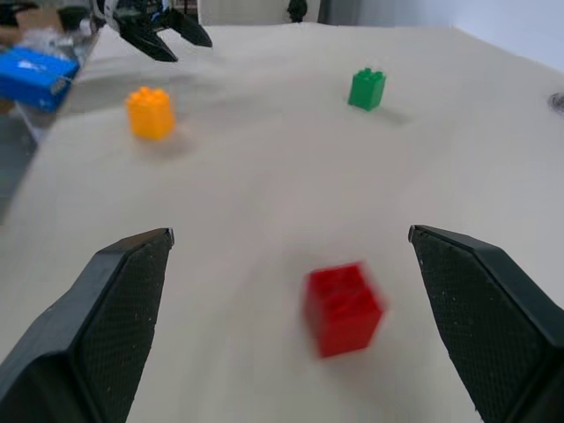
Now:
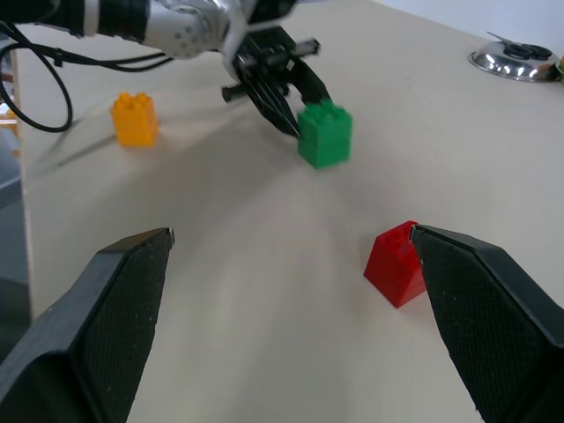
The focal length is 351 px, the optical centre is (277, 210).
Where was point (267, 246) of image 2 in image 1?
[216, 266]
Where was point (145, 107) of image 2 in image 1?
[161, 102]
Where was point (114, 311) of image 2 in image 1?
on the gripper
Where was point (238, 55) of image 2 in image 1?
moved
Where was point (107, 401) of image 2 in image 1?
on the gripper
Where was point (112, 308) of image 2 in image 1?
on the gripper
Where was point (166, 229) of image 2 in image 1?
on the gripper
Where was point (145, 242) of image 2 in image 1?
on the gripper
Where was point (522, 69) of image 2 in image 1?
out of view
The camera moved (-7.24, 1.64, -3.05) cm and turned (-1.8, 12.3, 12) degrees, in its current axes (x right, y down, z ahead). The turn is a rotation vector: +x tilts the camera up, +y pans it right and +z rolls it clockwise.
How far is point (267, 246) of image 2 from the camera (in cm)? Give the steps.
Match in image 1: (216, 266)
Lens distortion: small
Without the rotation = (216, 266) rotated by (1.8, -12.3, -12) degrees = (148, 278)
Shift in x = 148 - 267 = -119 px
Pixels from centre = 148 - 277 = -129 px
Depth = (focal length * move right - pixels from centre * move ahead) / shift = (351 * (-7.24) - (-129) * (-3.05)) / (-119) = (-2541.24 - 393.45) / (-119) = -2934.69 / (-119) = 24.7 cm
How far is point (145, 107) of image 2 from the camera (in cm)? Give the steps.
Match in image 1: (161, 102)
Lens distortion: small
Without the rotation = (161, 102) rotated by (1.8, -12.3, -12) degrees = (44, 115)
Shift in x = 44 - 145 = -101 px
Pixels from centre = 44 - 277 = -233 px
Depth = (focal length * move right - pixels from centre * move ahead) / shift = (351 * (-7.24) - (-233) * (-3.05)) / (-101) = (-2541.24 - 710.65) / (-101) = -3251.89 / (-101) = 32.2 cm
